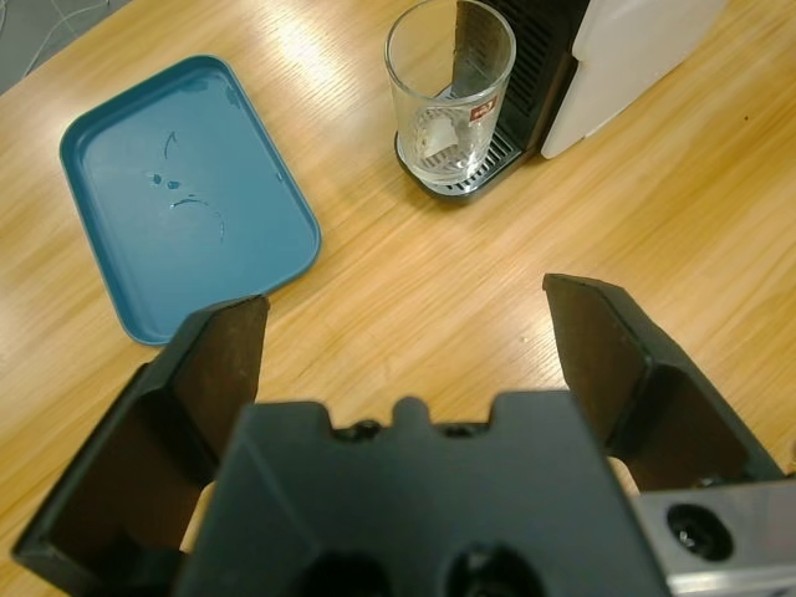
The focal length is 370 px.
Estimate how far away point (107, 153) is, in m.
0.327
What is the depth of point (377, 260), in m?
0.295
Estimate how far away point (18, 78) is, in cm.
131.7
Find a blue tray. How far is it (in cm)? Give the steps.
Position in the image: (187, 200)
Edge pixels: (90, 247), (275, 150)
Size in pixels = √((275 − 90)² + (247 − 150)²) = 209 px
Physical size ≈ 17.1 cm
Distance = focal length × physical size / size in pixels = 370 × 17.1 / 209 = 30.3 cm
